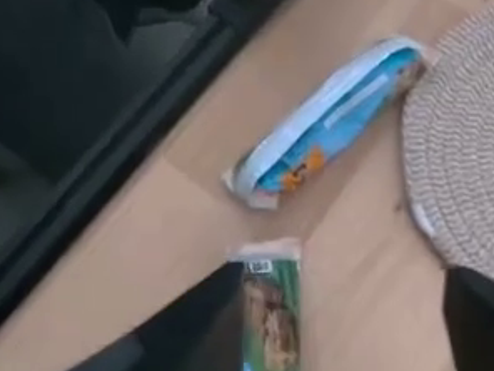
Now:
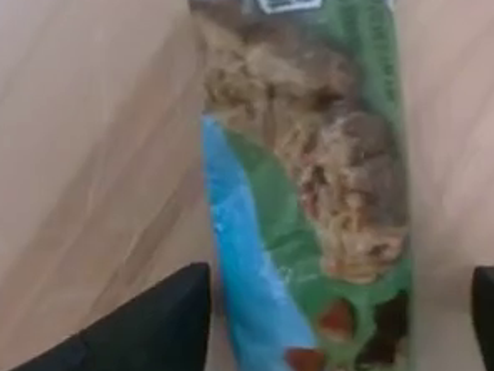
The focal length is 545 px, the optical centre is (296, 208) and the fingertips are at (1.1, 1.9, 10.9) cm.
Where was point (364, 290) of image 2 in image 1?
out of view
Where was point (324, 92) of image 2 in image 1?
[270, 301]
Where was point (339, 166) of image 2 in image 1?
[274, 328]
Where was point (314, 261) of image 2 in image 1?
[263, 364]
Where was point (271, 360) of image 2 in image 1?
out of view
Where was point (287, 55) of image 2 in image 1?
[258, 288]
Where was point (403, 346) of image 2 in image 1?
out of view
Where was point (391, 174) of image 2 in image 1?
[292, 332]
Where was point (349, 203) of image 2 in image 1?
[277, 342]
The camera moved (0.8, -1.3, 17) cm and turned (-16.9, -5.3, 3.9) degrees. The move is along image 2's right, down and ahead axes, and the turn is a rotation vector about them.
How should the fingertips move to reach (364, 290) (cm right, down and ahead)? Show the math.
Same point in image 1: out of view, so can't triangulate
Depth by eye ~ 9.2 cm
Right of the camera = (x - centre x) * depth / focal length = (364 - 296) * 9.2 / 545 = 1.1 cm
Down from the camera = (y - centre y) * depth / focal length = (290 - 208) * 9.2 / 545 = 1.4 cm
Offset = (right, down, depth) - fingertips = (1.1, 1.4, 9.2) - (1.1, 1.9, 10.9) = (0.0, -0.5, -1.7) cm
Is that point where the fingertips would close? maybe
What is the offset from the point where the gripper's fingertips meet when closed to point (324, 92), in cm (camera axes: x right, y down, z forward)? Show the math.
Same point in image 1: (270, 301)
Lens distortion: small
With the camera's turn undone = (270, 301) rotated by (16.9, 5.3, -3.9) degrees = (322, 139)
Parallax in y = 139 - 92 = 47 px
Pixels from centre = 139 - 208 = -69 px
Depth = (focal length * move down - pixels from centre * move ahead) / parallax = (545 * (-1.3) - (-69) * 17) / 47 = (-708.5 - (-1173)) / 47 = 464.5 / 47 = 9.9 cm
Right of the camera = (x - centre x) * depth / focal length = (324 - 296) * 9.9 / 545 = 0.5 cm
Down from the camera = (y - centre y) * depth / focal length = (92 - 208) * 9.9 / 545 = -2.1 cm
Offset = (right, down, depth) - fingertips = (0.5, -2.1, 9.9) - (1.1, 1.9, 10.9) = (-0.6, -4.0, -1.0) cm
Is that point where the fingertips would close? no
